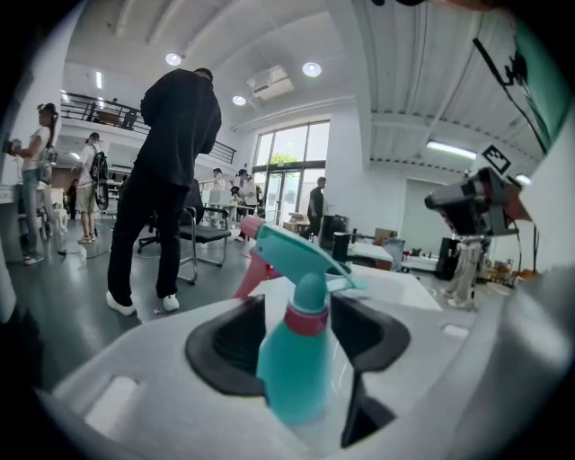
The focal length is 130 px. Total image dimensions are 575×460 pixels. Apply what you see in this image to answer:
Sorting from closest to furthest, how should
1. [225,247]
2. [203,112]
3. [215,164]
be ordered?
[203,112]
[225,247]
[215,164]

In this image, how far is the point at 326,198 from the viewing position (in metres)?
3.961

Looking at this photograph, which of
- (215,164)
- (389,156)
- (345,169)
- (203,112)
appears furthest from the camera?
(215,164)

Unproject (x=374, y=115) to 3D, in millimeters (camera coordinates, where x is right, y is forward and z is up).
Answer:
(1299, 1625, 1803)

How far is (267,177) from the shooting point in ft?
16.975

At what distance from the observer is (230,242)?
252.6cm

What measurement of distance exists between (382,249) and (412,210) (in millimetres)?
2844

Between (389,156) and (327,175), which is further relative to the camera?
(327,175)

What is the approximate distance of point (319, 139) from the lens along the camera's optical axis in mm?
4211

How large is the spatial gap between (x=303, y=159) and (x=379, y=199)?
9.407 feet

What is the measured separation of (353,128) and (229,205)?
4.139 metres

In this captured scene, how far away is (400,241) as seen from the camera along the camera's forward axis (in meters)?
2.601

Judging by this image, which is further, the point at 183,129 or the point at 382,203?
the point at 382,203

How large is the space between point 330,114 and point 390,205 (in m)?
3.530

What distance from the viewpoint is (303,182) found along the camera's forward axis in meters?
4.570

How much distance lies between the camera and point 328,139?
3.831 metres

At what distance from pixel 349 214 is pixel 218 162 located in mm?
5439

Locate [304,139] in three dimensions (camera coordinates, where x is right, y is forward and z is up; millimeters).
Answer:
(379, 4477, 3206)

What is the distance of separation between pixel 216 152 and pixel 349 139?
512.5cm

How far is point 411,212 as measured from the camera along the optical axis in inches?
114.83

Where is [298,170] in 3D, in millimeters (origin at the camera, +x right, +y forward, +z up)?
(176, 4601, 2010)

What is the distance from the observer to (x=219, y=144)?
4830 millimetres
